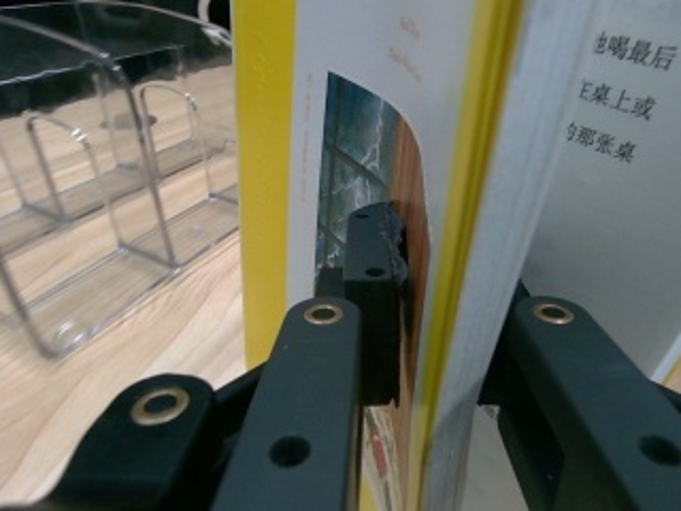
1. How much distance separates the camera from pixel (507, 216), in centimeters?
6.4 centimeters
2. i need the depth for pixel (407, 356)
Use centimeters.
8.7 centimeters
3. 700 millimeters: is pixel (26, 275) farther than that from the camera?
nope
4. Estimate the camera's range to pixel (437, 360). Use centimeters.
7.5 centimeters
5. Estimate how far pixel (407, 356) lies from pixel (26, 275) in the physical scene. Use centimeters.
27.6 centimeters
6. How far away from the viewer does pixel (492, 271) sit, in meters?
0.068 meters
